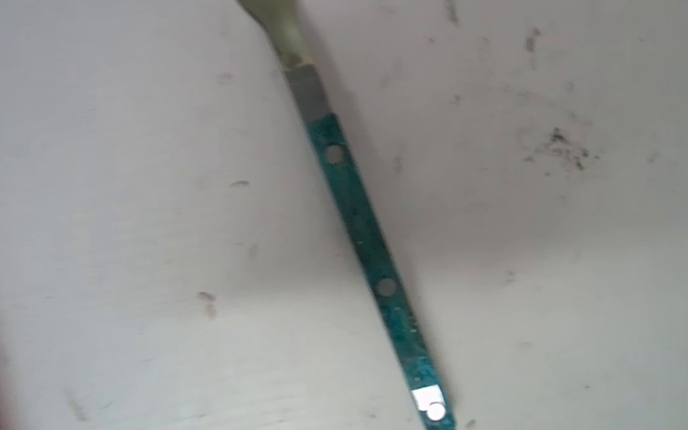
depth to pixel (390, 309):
0.15 m
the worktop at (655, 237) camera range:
0.16 m
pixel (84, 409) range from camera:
0.15 m
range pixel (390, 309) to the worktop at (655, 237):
0.10 m
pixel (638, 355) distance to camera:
0.16 m
